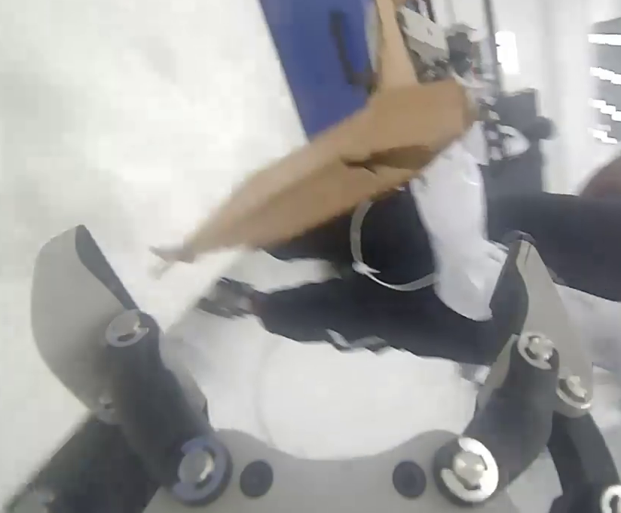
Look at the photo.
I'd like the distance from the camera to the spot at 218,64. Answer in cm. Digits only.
48.3
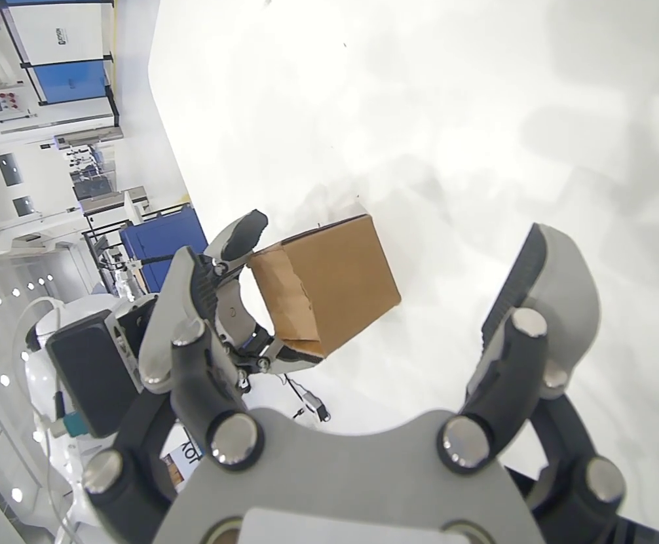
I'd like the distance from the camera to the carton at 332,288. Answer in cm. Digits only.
23.2
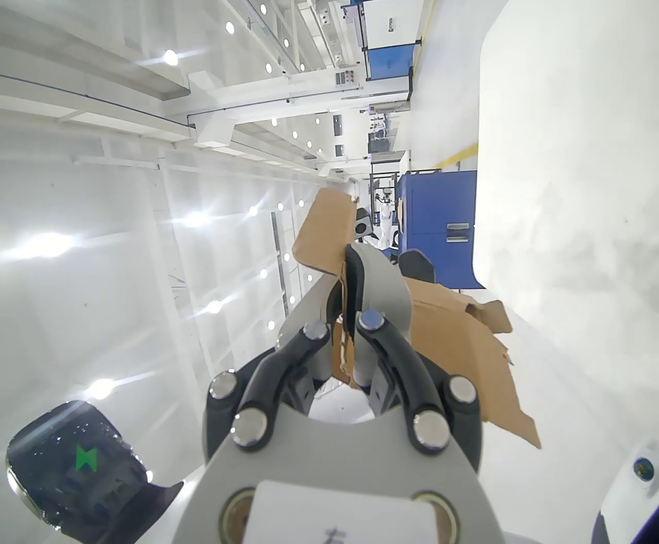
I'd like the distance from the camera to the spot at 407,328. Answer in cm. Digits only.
9.5
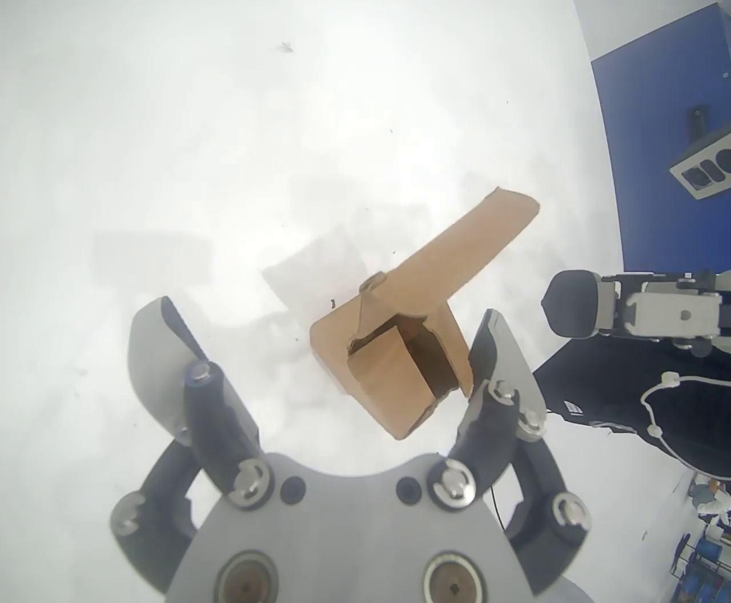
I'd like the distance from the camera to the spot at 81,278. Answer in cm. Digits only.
16.8
